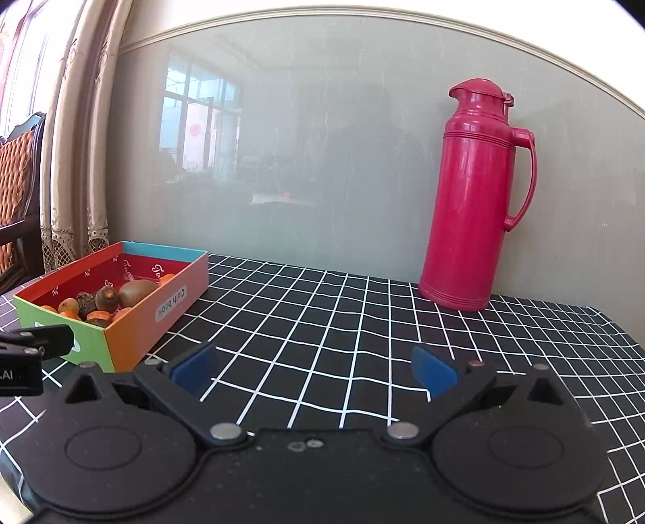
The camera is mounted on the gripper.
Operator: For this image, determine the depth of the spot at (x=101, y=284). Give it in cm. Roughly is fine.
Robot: The depth of the spot at (x=101, y=284) is 37cm.
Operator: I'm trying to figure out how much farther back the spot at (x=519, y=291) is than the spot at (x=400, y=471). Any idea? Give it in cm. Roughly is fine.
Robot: Relative to the spot at (x=400, y=471), the spot at (x=519, y=291) is further back by 48cm.
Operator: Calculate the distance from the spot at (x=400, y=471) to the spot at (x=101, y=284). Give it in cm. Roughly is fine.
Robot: The 3D distance between the spot at (x=400, y=471) and the spot at (x=101, y=284) comes to 48cm.
